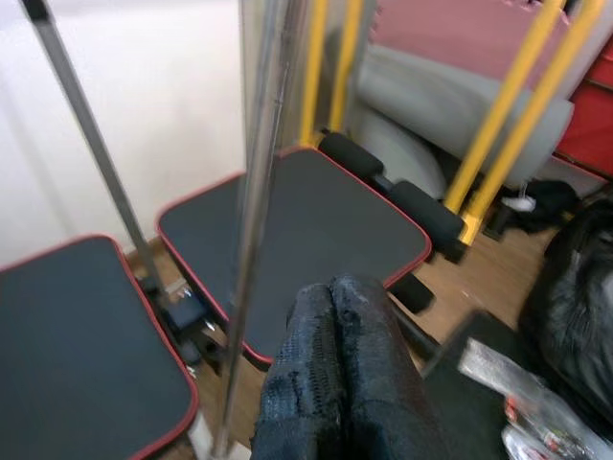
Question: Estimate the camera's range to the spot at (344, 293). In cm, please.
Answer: Approx. 8.5 cm

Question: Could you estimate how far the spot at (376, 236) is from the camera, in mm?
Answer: Approx. 512 mm

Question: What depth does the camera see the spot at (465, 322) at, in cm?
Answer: Approx. 92.0 cm

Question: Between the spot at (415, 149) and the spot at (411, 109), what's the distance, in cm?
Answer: Approx. 11.1 cm

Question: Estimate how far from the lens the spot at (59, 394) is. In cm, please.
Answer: Approx. 35.4 cm

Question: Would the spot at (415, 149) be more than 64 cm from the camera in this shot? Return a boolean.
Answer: True

